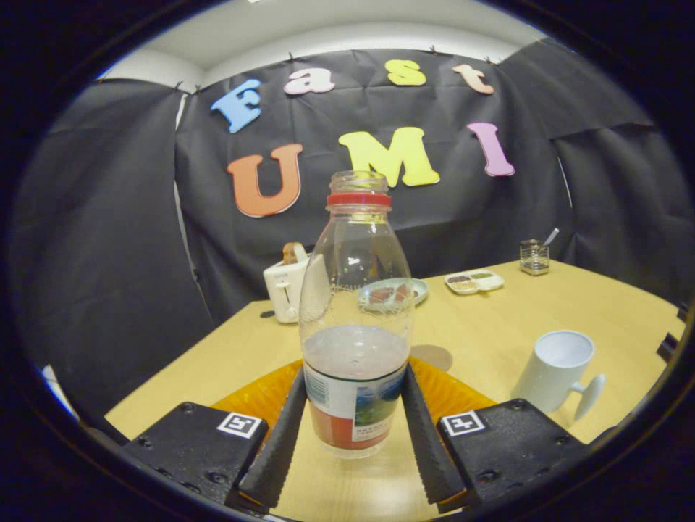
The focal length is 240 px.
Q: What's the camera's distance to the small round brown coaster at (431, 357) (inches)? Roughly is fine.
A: 13
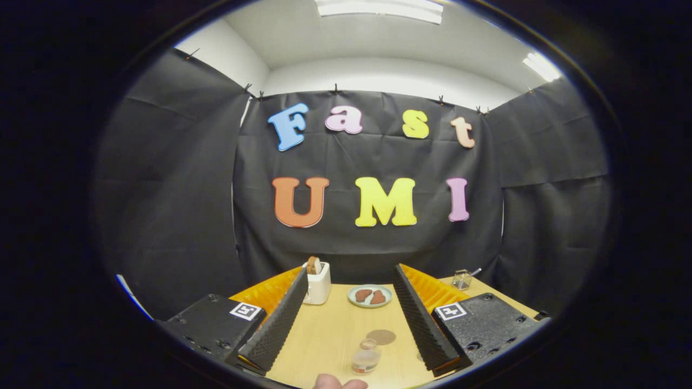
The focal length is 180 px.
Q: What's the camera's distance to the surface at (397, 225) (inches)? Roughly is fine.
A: 36
